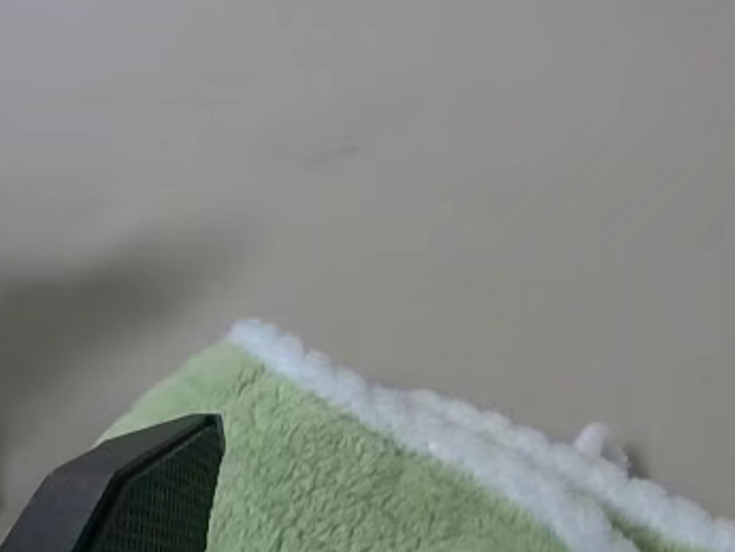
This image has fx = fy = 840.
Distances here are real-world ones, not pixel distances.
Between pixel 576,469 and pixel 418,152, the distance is 146 millimetres.
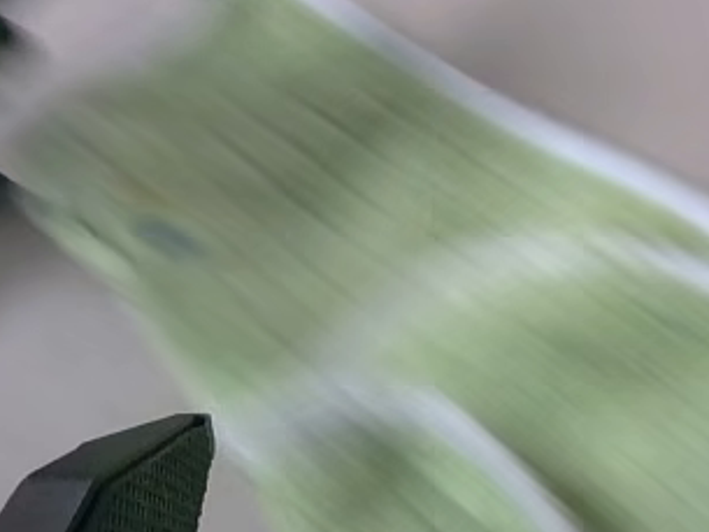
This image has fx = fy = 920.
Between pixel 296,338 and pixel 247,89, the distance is 96 millimetres.
